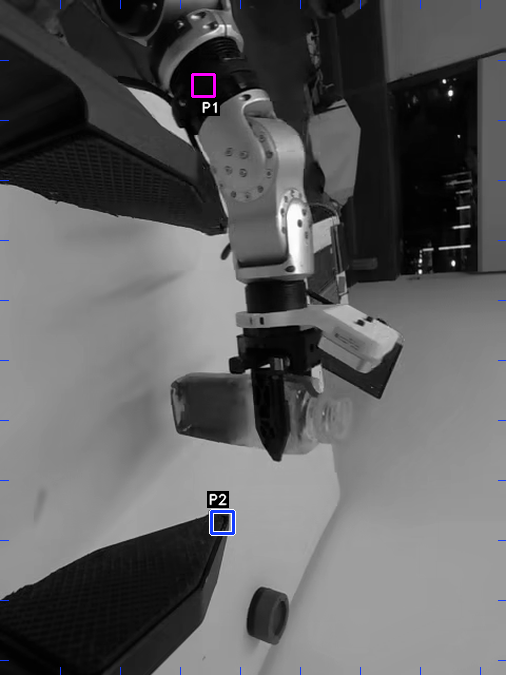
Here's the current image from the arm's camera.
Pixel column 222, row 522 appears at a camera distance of 10 cm.
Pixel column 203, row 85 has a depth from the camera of 28 cm.
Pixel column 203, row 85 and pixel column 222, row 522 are 28 cm apart.
